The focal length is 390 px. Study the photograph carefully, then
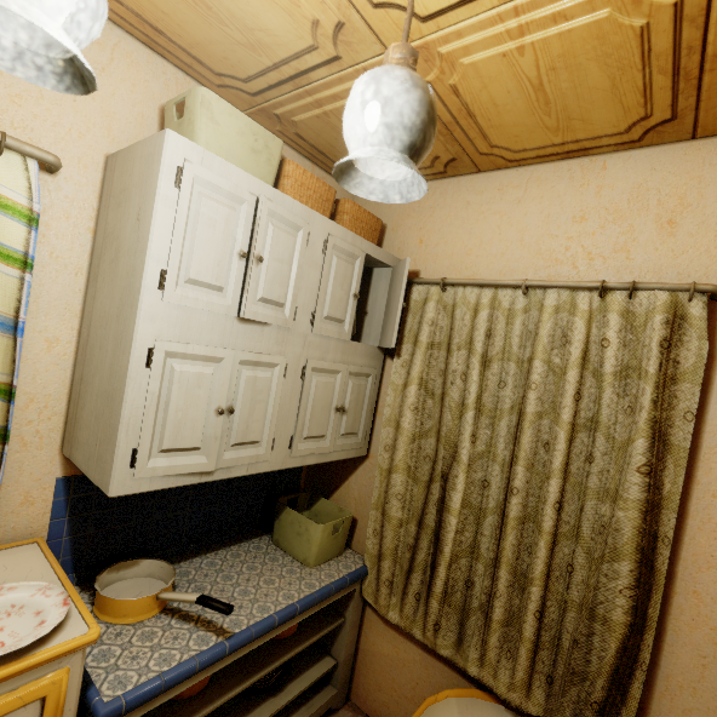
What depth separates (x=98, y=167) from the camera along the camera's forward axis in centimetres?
145

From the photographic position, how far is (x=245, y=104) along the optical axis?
69.8 inches

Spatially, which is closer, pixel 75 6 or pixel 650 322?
pixel 75 6

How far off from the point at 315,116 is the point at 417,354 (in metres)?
1.19

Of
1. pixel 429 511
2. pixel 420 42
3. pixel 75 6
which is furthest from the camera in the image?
pixel 429 511

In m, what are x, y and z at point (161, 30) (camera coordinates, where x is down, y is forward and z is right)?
(-1.17, 1.42, -0.70)

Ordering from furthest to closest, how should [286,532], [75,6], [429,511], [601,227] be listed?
[286,532]
[429,511]
[601,227]
[75,6]

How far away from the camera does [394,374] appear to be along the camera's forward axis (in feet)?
6.69

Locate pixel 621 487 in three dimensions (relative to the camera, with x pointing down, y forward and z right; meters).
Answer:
(0.46, 1.34, 0.93)

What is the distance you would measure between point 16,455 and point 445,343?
177 centimetres

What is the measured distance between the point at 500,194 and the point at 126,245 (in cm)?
163

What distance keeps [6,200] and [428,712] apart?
2360 millimetres

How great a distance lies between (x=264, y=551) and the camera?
79.4 inches

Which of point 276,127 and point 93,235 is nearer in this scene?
point 93,235

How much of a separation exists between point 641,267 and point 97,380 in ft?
6.70

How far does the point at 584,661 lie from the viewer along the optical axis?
4.48 feet

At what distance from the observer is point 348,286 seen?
1852 millimetres

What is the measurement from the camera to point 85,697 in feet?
3.71

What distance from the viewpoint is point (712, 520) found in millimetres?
1297

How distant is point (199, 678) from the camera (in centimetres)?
134

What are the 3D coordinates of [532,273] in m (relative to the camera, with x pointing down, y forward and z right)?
(-0.39, 1.76, 0.80)

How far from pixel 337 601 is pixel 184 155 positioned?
217 cm

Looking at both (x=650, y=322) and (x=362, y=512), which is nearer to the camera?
(x=650, y=322)
